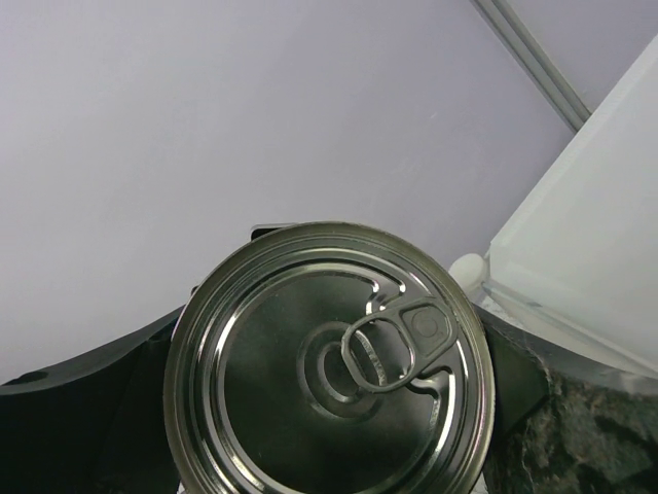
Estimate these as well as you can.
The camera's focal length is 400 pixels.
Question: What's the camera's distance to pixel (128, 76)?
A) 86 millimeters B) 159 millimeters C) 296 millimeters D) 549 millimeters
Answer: D

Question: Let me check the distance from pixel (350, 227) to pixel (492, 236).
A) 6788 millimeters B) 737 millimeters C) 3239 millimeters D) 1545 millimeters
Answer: B

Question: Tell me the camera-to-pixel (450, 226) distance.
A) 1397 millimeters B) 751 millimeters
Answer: B

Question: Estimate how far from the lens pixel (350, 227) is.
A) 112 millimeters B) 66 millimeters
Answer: A

